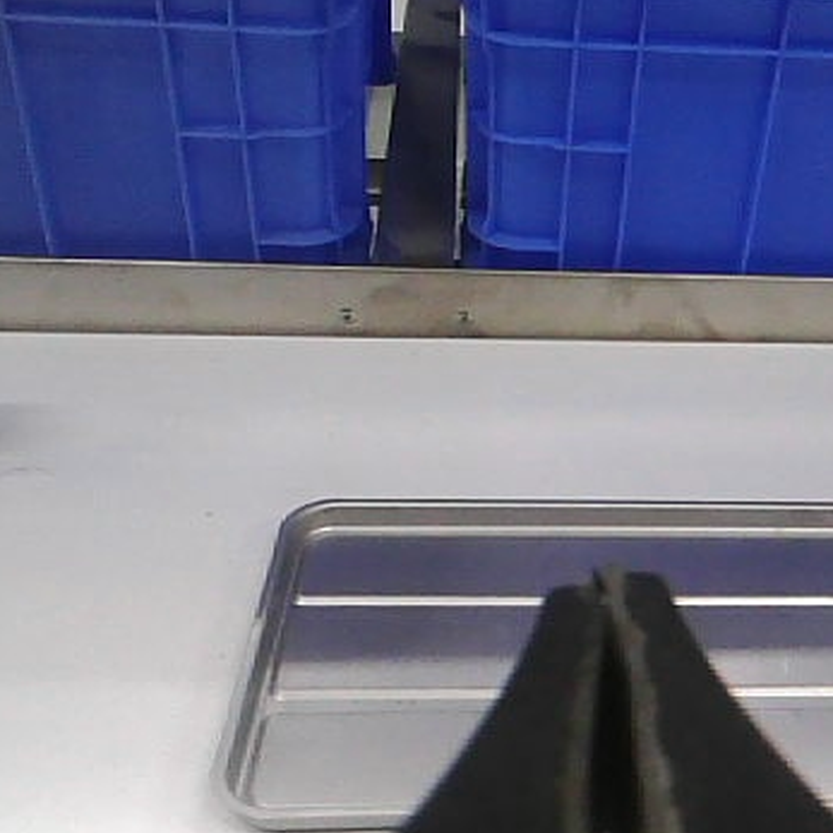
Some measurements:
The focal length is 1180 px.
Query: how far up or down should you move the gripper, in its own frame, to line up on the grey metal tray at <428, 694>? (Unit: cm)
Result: down 15.6
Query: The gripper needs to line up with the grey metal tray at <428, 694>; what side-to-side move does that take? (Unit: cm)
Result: left 5.3
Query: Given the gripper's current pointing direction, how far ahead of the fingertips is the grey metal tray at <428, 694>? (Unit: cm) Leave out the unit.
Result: 20.4
